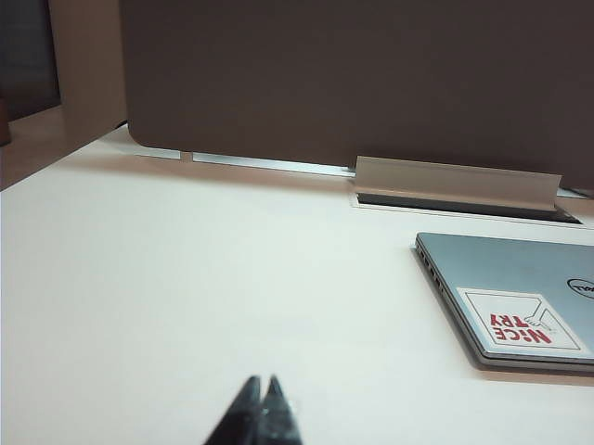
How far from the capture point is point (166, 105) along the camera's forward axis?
74.0cm

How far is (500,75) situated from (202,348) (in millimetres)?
637

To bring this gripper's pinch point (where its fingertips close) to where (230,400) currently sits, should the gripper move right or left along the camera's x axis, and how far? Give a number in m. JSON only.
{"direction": "left", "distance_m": 0.044}

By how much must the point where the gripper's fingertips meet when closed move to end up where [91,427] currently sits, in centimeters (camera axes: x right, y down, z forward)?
(-13.0, 9.5, 18.1)

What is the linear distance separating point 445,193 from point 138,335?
1.917ft

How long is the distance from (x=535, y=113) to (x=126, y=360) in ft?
2.383

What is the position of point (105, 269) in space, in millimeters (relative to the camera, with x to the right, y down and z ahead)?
(-209, 48, 443)

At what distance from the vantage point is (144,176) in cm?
69.8

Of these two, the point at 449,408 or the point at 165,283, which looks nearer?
the point at 449,408

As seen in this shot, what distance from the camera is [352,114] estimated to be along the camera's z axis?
0.736 meters

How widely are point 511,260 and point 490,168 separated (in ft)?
0.969

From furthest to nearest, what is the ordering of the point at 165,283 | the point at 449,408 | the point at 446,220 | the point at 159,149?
the point at 159,149 → the point at 446,220 → the point at 165,283 → the point at 449,408

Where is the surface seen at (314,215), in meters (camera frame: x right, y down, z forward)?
(0.014, -0.012, 0.621)

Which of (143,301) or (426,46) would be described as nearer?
(143,301)

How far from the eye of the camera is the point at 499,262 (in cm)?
49.4

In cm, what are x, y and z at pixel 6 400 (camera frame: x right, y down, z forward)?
(-20.4, 12.1, 28.7)

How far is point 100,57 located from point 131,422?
2482mm

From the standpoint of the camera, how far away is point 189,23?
67.7 cm

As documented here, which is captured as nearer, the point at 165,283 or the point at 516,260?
the point at 165,283

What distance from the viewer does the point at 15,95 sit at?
2736 millimetres

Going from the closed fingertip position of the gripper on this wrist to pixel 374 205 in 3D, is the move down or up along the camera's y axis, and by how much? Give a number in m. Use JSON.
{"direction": "up", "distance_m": 0.068}

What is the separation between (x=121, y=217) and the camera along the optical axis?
554 mm

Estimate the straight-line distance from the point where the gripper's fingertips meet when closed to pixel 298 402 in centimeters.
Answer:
23.5

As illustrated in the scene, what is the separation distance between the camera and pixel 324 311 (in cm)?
41.3

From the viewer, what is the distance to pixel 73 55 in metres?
2.306

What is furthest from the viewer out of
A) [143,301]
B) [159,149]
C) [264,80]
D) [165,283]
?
[159,149]

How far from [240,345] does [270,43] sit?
514 mm
